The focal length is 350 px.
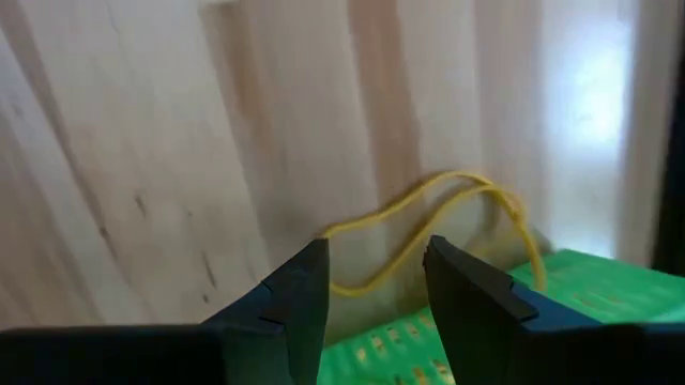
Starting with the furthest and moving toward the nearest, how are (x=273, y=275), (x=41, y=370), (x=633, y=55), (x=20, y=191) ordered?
(x=633, y=55)
(x=20, y=191)
(x=273, y=275)
(x=41, y=370)

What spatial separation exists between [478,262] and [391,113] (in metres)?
0.060

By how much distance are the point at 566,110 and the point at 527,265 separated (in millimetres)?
67

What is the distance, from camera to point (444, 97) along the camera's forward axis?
0.410 ft

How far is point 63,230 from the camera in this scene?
0.103 m

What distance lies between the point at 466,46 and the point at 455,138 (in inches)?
1.28

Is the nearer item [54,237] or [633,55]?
[54,237]

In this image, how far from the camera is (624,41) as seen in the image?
140 mm

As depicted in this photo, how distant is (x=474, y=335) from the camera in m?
0.073

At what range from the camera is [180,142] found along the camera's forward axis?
10.5 cm

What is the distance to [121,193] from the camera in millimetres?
104

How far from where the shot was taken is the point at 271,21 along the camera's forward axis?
103 mm

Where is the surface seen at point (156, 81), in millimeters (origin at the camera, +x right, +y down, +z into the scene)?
(-55, -32, 99)

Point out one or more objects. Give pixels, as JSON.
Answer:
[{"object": "yellow rubber band", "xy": [429, 218]}]

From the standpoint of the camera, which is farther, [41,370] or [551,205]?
[551,205]

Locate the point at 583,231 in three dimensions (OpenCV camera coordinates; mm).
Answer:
(112, 18, 164)

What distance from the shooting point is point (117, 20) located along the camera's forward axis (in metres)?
0.092

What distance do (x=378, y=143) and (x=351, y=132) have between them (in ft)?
0.036
